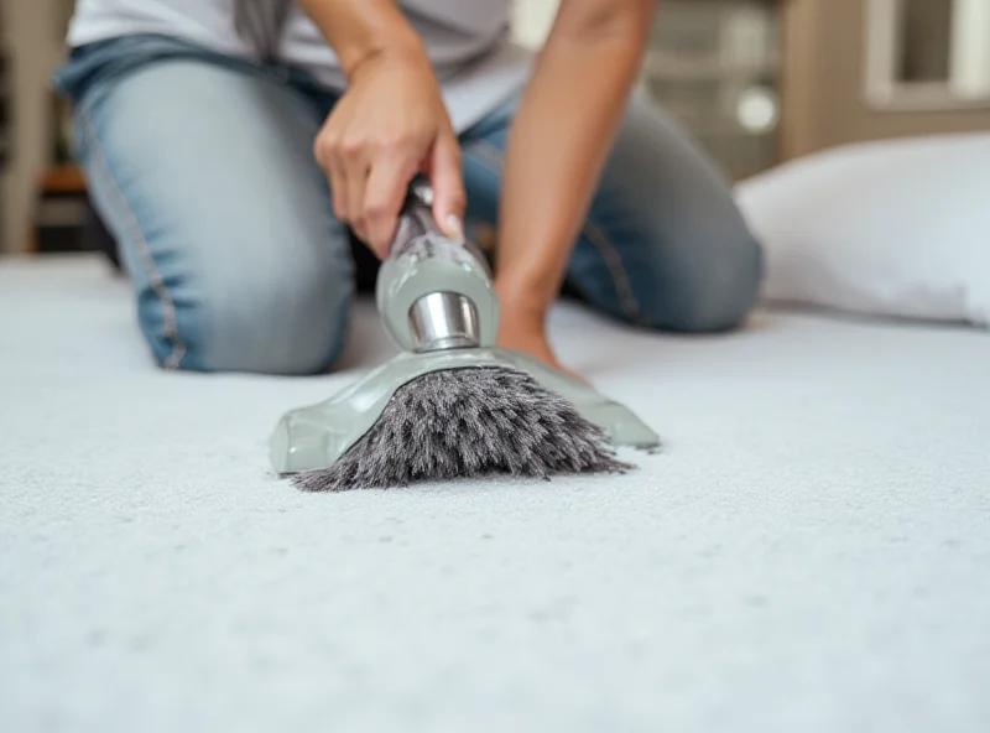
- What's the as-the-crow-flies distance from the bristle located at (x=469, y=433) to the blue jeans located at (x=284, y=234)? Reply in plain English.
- About 19 inches.
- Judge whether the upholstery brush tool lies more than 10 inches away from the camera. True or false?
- true
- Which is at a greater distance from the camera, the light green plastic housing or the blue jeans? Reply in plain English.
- That would be the blue jeans.
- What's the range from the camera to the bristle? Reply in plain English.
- Its depth is about 32 inches.
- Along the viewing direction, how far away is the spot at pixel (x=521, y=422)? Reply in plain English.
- Looks like 32 inches.
